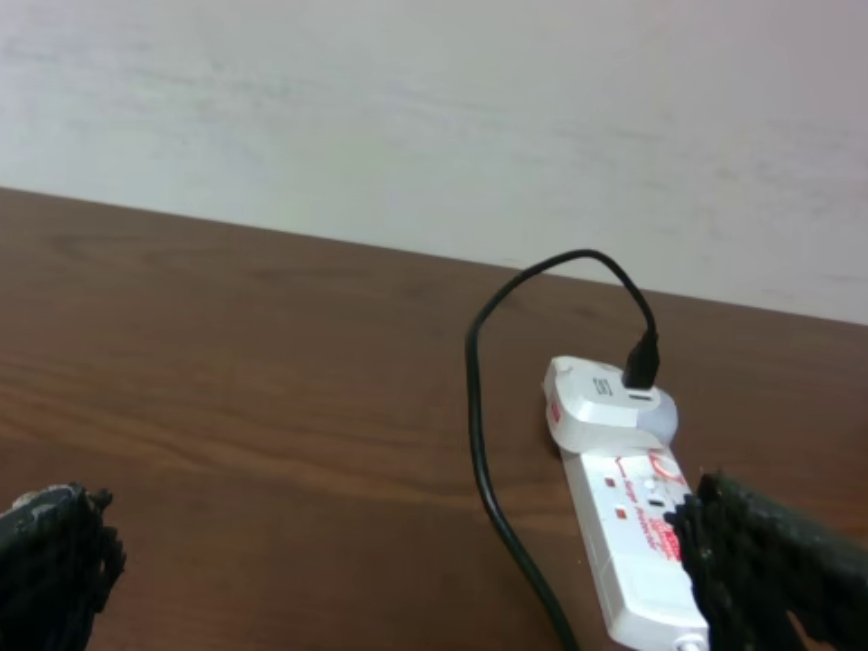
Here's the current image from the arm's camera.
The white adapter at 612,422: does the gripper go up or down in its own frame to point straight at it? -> down
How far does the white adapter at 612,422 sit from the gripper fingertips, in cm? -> 26.7 centimetres
